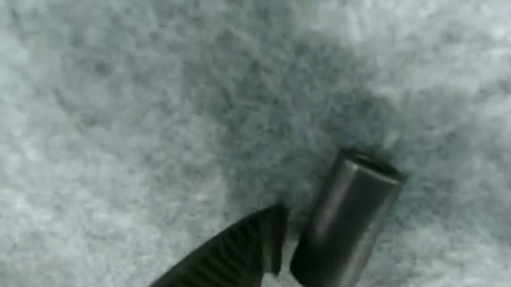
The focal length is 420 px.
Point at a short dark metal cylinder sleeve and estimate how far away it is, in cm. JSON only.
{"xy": [347, 222], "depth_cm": 10.3}
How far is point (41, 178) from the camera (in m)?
0.119
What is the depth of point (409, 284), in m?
0.116
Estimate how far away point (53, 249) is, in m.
0.123
